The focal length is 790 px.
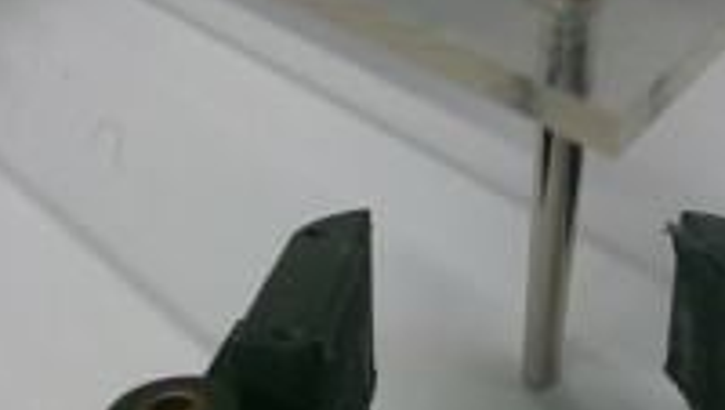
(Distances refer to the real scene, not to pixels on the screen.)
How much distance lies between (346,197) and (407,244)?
18 millimetres

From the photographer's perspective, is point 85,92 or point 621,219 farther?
point 85,92

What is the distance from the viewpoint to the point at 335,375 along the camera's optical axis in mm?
73

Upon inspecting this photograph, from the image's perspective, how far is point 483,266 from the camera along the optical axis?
13.8 centimetres

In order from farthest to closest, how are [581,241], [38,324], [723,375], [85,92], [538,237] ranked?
[85,92] → [38,324] → [581,241] → [538,237] → [723,375]

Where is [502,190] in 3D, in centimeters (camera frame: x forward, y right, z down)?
(14.6, 2.7, -0.3)

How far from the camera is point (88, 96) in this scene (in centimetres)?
19.6

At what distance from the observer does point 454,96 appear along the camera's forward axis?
0.538ft

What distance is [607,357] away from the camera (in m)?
0.121

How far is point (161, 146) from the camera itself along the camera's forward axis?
7.03 inches

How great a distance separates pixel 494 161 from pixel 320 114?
0.136 ft

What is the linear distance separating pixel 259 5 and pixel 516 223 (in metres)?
0.095

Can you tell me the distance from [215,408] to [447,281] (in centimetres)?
7.6

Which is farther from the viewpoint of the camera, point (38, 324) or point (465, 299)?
point (38, 324)

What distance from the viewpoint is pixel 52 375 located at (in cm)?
15.0

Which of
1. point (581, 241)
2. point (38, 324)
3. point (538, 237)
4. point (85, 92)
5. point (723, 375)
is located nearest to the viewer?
point (723, 375)

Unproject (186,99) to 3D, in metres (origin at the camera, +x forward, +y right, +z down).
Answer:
(0.186, -0.039, -0.024)

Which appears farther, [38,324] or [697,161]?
[38,324]

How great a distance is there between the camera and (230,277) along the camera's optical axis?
0.152 metres

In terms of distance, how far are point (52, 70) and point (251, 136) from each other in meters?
0.065

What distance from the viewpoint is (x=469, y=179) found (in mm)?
150

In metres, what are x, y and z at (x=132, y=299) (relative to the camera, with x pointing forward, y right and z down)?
(0.156, -0.043, 0.018)
